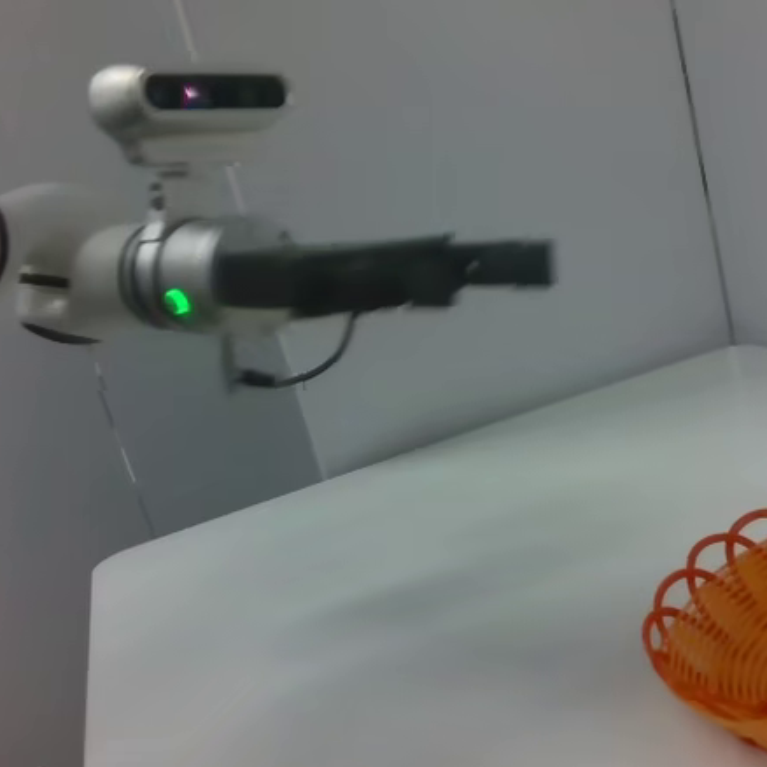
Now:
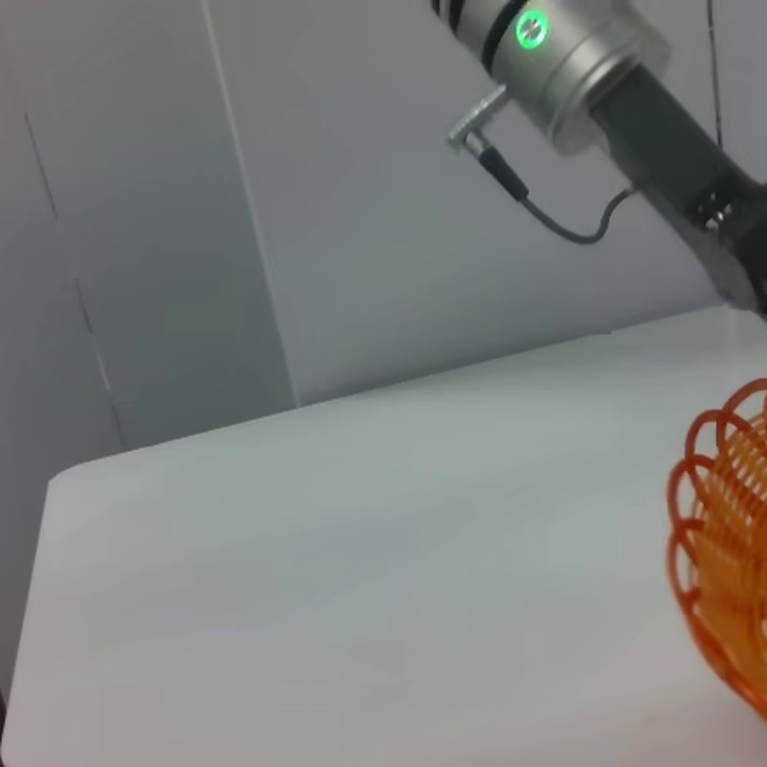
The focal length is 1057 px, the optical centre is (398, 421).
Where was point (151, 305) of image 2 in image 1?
[170, 394]
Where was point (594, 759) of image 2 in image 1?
out of view
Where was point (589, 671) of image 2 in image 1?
[643, 701]
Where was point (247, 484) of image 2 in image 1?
[286, 555]
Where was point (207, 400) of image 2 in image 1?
[230, 482]
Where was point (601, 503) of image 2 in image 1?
[633, 543]
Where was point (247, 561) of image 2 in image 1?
[296, 628]
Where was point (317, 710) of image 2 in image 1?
[385, 761]
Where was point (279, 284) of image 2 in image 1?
[298, 362]
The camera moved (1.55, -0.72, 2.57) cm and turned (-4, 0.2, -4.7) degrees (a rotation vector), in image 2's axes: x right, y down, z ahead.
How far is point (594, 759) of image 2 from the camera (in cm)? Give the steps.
Match in image 1: out of view, so can't triangulate
Depth: about 38.7 cm
